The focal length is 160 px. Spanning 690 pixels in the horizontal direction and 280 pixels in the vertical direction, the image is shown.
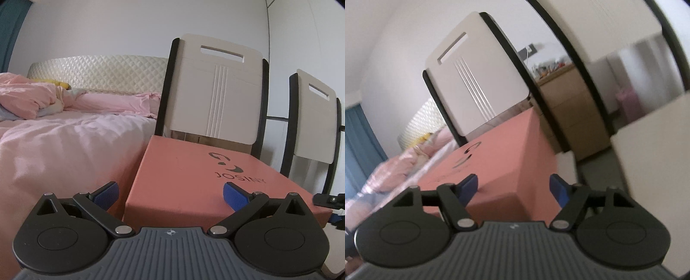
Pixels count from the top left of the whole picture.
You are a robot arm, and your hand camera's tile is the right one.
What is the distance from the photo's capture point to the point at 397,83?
1.607m

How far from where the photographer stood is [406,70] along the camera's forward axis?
58.60 inches

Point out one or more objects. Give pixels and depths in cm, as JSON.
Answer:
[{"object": "wooden cabinet", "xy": [571, 112], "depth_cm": 84.8}]

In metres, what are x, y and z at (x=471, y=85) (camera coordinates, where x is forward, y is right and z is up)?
(0.463, -0.129, 0.167)

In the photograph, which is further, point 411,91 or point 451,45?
point 411,91

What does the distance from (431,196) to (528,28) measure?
4.425ft

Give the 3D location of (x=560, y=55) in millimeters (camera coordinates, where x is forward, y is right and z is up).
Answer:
(1085, 363, 659)

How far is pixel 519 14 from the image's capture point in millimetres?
1011

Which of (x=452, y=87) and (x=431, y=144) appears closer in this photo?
(x=452, y=87)

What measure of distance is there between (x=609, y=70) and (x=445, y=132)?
53.32 inches

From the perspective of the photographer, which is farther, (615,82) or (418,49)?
(418,49)

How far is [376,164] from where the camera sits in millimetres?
2128

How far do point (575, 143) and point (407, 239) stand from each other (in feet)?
3.195

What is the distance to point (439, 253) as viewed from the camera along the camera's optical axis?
3.8cm

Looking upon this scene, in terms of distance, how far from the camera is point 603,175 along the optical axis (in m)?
0.764

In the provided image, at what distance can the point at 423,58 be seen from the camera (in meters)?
1.371

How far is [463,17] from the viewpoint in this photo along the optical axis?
1.106m

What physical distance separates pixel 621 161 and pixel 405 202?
1.064 ft
